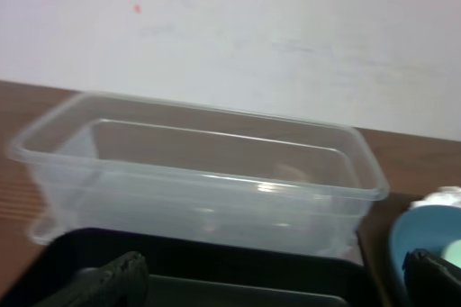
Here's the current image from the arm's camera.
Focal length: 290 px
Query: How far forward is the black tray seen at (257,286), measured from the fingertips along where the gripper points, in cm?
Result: roughly 12.0 centimeters
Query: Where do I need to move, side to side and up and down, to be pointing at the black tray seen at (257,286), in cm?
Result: left: 1.5 centimeters / down: 15.0 centimeters
